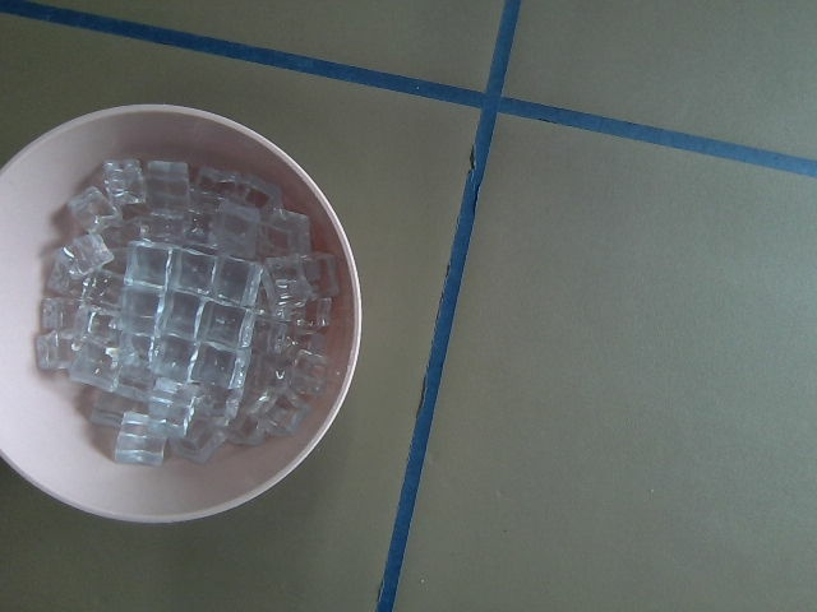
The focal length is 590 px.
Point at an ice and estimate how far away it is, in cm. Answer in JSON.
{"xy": [89, 207], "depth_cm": 32.9}
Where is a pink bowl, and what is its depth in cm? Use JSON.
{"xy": [49, 443], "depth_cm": 31.2}
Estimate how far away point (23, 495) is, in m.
0.38
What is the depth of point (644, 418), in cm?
37.7
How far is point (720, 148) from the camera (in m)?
0.37
